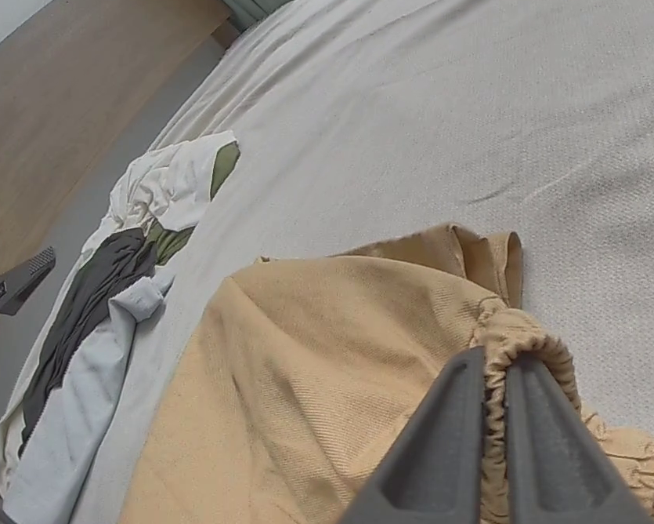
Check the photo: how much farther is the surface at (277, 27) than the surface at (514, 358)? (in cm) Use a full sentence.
Along the optical axis, the surface at (277, 27) is offset behind the surface at (514, 358) by 92.5 centimeters.
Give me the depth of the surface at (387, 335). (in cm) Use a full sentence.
From where the picture was taken, the surface at (387, 335) is about 12.7 centimeters away.
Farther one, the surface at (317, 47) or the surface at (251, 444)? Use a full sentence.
Of the surface at (317, 47) and the surface at (251, 444), the more remote from the camera is the surface at (317, 47).
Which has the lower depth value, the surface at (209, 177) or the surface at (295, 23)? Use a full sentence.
Between the surface at (209, 177) and the surface at (295, 23), the one more in the foreground is the surface at (209, 177).
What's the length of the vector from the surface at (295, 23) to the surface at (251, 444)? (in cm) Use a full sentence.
The surface at (295, 23) and the surface at (251, 444) sit about 90.8 centimeters from each other.
